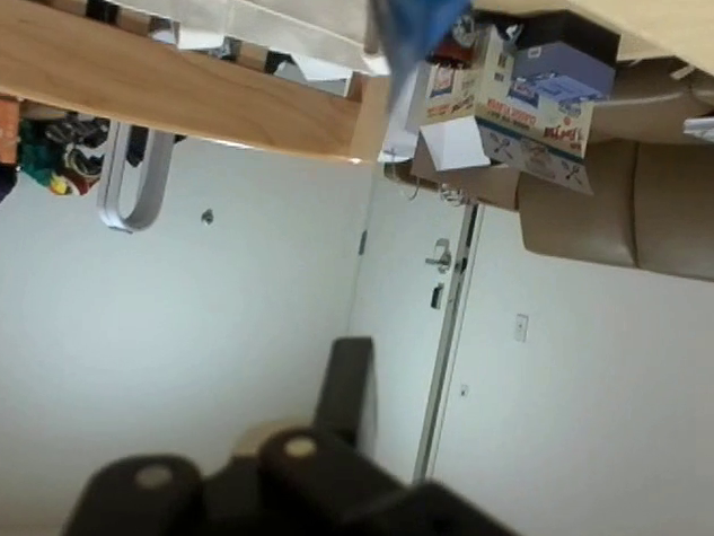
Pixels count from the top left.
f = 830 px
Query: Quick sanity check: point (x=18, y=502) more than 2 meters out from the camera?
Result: yes
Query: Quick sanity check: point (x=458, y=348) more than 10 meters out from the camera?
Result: no
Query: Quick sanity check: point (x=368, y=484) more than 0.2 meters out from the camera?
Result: no
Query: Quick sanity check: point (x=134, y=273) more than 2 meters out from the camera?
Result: yes
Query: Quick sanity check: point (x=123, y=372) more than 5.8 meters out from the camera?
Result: no
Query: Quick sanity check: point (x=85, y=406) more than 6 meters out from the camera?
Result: no
